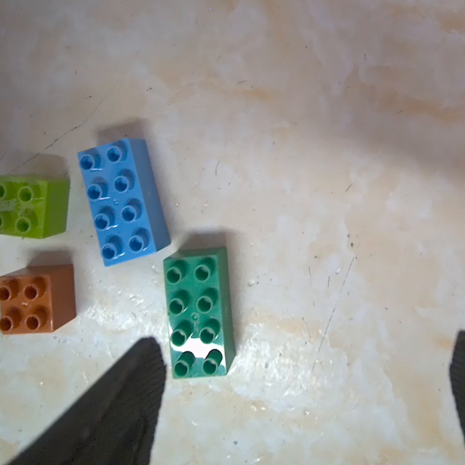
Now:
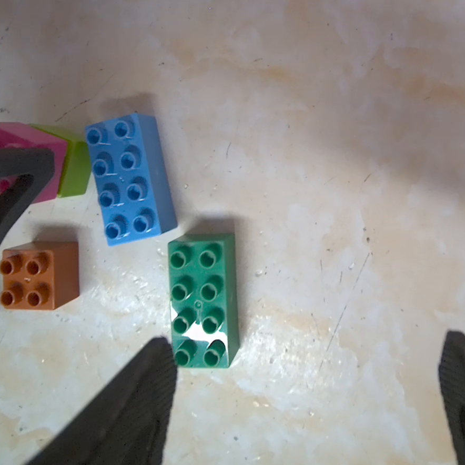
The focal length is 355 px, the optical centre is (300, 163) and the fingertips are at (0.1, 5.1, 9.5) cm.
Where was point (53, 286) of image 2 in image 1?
[51, 309]
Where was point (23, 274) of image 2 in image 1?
[21, 299]
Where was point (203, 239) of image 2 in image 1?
[197, 254]
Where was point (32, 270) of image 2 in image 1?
[30, 295]
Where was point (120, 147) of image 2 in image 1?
[114, 171]
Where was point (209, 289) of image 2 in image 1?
[204, 301]
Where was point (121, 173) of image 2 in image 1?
[115, 196]
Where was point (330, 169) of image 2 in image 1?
[314, 181]
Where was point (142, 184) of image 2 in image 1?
[136, 205]
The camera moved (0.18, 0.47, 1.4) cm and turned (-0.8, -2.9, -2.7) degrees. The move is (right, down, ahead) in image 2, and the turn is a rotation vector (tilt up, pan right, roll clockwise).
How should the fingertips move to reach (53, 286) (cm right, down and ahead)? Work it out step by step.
In image 1: (51, 309)
Lens distortion: small
With the camera's turn undone = (51, 309) rotated by (0.8, 2.9, 2.7) degrees = (72, 287)
Shift in x = 72 - 53 = 19 px
Pixels from centre = 72 - 300 = -228 px
Depth = (focal length * move right - pixels from centre * move ahead) / shift = (355 * 0.18 - (-228) * 1.4) / 19 = (63.9 - (-319.2)) / 19 = 383.1 / 19 = 20.2 cm
Right of the camera ~ -14.1 cm
Down from the camera ~ 6.6 cm
From the fingertips = (right, down, depth) - fingertips = (-14.1, 6.6, 20.2) - (0.1, 5.1, 9.5) = (-14.2, 1.5, 10.7) cm
Is that point where the fingertips would close? no
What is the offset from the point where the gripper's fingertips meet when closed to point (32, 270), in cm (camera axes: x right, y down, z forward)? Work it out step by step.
In image 1: (30, 295)
Lens distortion: small
With the camera's turn undone = (30, 295) rotated by (0.8, 2.9, 2.7) degrees = (53, 273)
Shift in x = 53 - 32 = 21 px
Pixels from centre = 53 - 300 = -247 px
Depth = (focal length * move right - pixels from centre * move ahead) / shift = (355 * 0.18 - (-247) * 1.4) / 21 = (63.9 - (-345.8)) / 21 = 409.7 / 21 = 19.5 cm
Right of the camera ~ -14.8 cm
Down from the camera ~ 5.5 cm
From the fingertips = (right, down, depth) - fingertips = (-14.8, 5.5, 19.5) - (0.1, 5.1, 9.5) = (-14.9, 0.4, 10.0) cm
Is that point where the fingertips would close? no
